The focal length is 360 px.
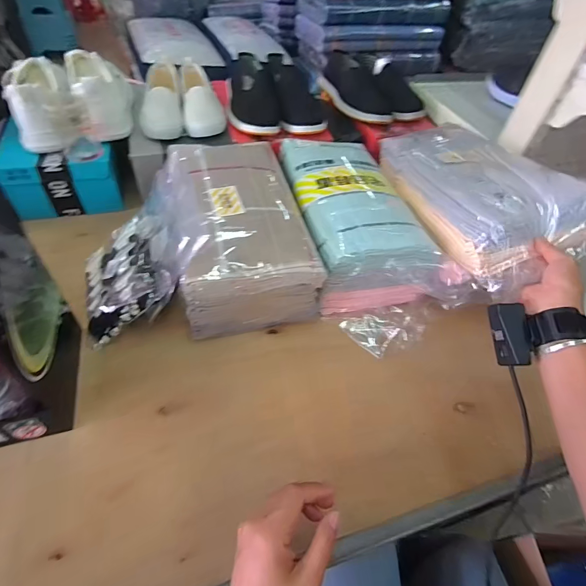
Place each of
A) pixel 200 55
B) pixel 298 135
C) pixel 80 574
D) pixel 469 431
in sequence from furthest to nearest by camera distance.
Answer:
1. pixel 200 55
2. pixel 298 135
3. pixel 469 431
4. pixel 80 574

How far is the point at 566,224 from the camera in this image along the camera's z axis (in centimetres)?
46.8

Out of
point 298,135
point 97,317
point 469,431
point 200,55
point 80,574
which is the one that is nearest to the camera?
point 80,574

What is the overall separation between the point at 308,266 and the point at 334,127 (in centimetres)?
57.8

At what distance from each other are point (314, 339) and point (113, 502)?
0.309 meters

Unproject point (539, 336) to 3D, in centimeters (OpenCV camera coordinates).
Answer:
(27.2, 4.8, 39.4)

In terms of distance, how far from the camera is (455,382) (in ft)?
1.611

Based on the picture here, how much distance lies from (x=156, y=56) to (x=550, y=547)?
294.5cm

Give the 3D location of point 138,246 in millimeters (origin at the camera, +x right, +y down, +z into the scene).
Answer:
(-229, -70, 529)

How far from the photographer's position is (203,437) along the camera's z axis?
423 millimetres

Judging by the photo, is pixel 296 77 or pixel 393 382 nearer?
pixel 393 382

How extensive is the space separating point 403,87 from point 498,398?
28.51 inches

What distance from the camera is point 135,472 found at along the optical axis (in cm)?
37.4

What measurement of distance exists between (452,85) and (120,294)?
973 mm

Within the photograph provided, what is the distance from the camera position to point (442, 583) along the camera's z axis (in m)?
0.573

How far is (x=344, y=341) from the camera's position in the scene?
1.764 feet

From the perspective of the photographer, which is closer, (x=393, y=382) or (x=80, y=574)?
(x=80, y=574)

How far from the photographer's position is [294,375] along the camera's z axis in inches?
19.92

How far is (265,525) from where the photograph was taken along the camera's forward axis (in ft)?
0.941

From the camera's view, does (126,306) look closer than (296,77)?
Yes

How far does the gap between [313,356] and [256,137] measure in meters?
0.454

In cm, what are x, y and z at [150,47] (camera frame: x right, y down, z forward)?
(-91.7, -157.8, 229.1)

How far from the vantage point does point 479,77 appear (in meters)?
0.933
